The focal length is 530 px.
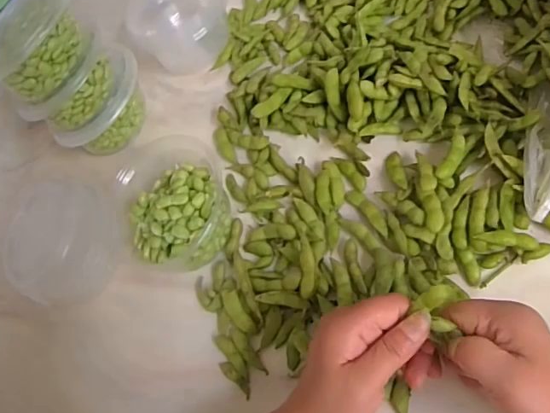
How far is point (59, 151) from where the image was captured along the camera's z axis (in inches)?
22.93

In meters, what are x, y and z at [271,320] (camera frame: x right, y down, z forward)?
(-0.007, 0.086, 0.398)

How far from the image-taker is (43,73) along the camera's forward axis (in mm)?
405

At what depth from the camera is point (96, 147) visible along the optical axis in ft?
1.708

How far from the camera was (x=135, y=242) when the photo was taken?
442mm

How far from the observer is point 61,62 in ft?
1.351

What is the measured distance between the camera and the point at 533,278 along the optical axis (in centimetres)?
34.6

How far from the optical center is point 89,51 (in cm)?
44.0

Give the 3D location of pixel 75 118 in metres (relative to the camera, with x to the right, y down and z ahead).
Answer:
(-0.194, -0.068, 0.468)

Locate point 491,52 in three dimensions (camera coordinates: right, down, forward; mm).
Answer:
(199, -143, 441)

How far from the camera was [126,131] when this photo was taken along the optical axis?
52.3 cm

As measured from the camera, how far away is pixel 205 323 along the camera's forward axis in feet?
1.379
